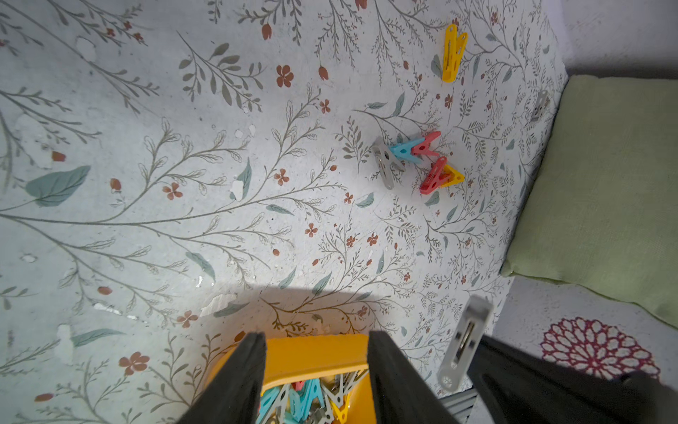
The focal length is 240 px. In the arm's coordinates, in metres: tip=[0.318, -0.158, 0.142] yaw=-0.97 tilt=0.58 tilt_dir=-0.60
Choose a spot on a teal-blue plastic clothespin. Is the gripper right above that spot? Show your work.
Teal-blue plastic clothespin: pixel (401, 151)
Where the gripper would land: (241, 233)
Offset right in the image ≈ 0.187 m
Offset up in the image ≈ 0.062 m
Image right, in the arm's axes = (cos(yaw), sin(yaw)) = (cos(-0.97), sin(-0.97)) = (0.565, -0.825)
Image up, in the arm's axes = (-sin(yaw), cos(yaw)) = (0.825, 0.565)
Move = offset right × image right + offset up × image up = 0.187 × (0.565, -0.825) + 0.062 × (0.825, 0.565) = (0.157, -0.119) m
Target = tip + move = (0.318, -0.158) + (0.157, -0.119) = (0.475, -0.277) m
Length of the move = √(0.157² + (-0.119)²) = 0.197 m
Lined up (within 0.02 m)? 0.197 ≥ 0.02, so no
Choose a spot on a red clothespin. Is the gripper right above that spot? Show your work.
Red clothespin: pixel (422, 149)
Where the gripper would land: (241, 233)
Offset right in the image ≈ 0.221 m
Offset up in the image ≈ 0.064 m
Image right, in the arm's axes = (cos(yaw), sin(yaw)) = (cos(-0.97), sin(-0.97)) = (0.565, -0.825)
Image up, in the arm's axes = (-sin(yaw), cos(yaw)) = (0.825, 0.565)
Move = offset right × image right + offset up × image up = 0.221 × (0.565, -0.825) + 0.064 × (0.825, 0.565) = (0.178, -0.146) m
Target = tip + move = (0.318, -0.158) + (0.178, -0.146) = (0.496, -0.304) m
Length of the move = √(0.178² + (-0.146)²) = 0.230 m
Lined up (within 0.02 m)? 0.230 ≥ 0.02, so no
